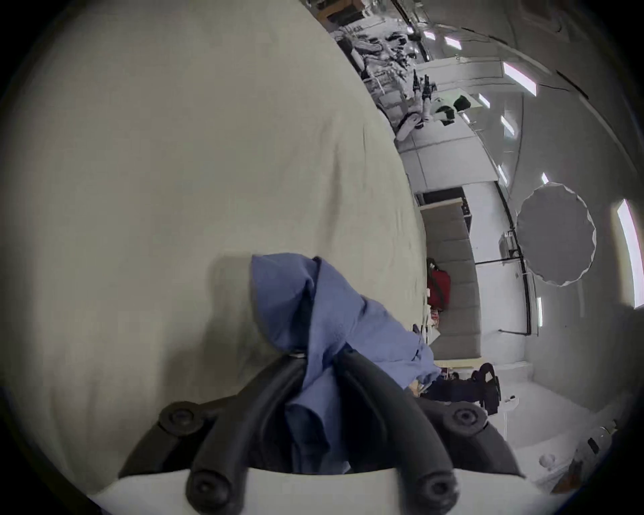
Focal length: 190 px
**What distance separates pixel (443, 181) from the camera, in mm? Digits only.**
2417

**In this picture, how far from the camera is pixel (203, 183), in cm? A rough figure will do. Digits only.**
8

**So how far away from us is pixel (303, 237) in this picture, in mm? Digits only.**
138

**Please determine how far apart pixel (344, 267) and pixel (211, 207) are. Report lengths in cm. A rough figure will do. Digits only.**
13

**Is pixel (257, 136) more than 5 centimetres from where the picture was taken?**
Yes

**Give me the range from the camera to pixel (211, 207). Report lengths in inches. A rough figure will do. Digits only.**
3

